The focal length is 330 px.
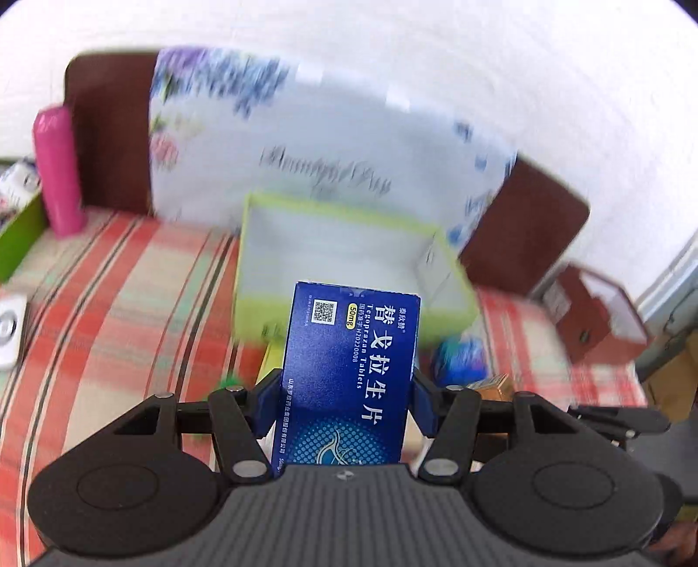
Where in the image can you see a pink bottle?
(59, 170)

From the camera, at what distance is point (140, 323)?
1.027ft

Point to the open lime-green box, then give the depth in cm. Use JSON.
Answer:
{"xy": [349, 249], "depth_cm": 46.9}

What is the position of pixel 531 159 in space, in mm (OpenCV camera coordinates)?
(279, -202, 394)

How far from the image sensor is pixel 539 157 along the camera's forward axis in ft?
1.285

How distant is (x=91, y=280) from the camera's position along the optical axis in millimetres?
320

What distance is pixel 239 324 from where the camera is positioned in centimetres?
33.2

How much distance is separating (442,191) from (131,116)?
43.5 cm

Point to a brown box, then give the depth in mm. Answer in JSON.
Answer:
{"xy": [598, 314], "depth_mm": 453}

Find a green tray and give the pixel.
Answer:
[20,231]

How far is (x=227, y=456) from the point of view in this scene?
0.064 metres

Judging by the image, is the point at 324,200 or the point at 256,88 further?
the point at 324,200

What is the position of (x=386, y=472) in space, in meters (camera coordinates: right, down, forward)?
(0.009, 0.037, 0.061)

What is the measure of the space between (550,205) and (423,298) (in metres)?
0.264

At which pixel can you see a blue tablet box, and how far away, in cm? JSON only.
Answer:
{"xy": [349, 375], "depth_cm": 12.8}

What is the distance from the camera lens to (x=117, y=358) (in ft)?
0.915

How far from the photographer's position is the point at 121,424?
0.070 m

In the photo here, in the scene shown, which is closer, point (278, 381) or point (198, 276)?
point (278, 381)

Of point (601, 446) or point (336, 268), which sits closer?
point (601, 446)

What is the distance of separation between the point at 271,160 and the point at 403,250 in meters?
0.235

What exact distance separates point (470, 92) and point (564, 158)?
19.9 centimetres

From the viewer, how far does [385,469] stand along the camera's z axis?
0.202 feet
